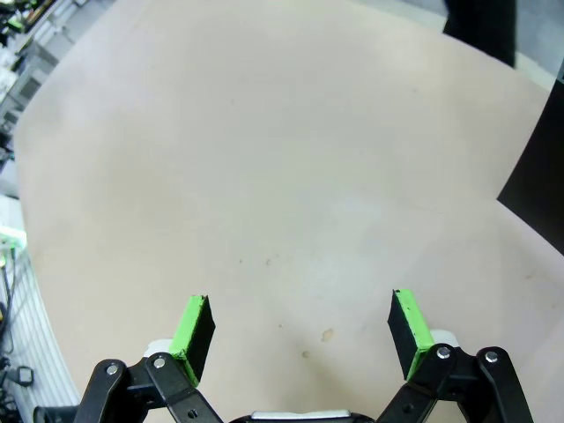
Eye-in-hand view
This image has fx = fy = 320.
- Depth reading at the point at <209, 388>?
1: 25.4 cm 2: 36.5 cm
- 1
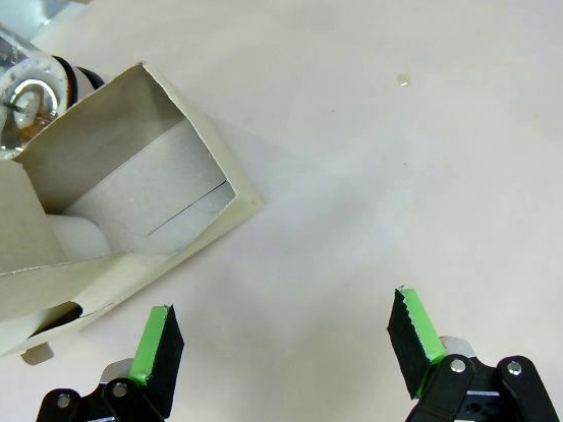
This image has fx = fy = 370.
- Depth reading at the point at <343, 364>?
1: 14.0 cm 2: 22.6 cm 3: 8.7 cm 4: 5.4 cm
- 2
